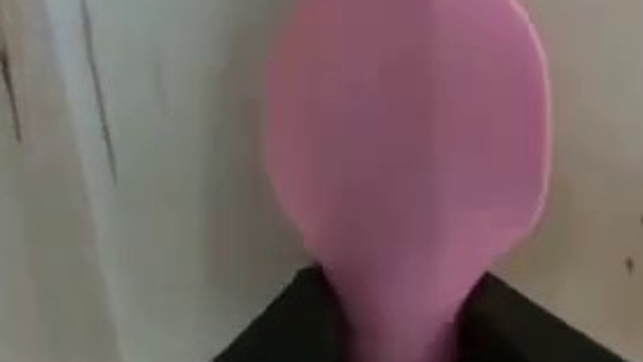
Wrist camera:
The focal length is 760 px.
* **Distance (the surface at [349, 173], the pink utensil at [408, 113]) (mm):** 10
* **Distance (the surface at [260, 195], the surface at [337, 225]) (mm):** 16
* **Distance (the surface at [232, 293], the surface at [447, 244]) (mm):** 31
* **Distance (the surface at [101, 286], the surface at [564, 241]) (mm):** 62
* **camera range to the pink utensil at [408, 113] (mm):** 85
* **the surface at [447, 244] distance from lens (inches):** 3.4
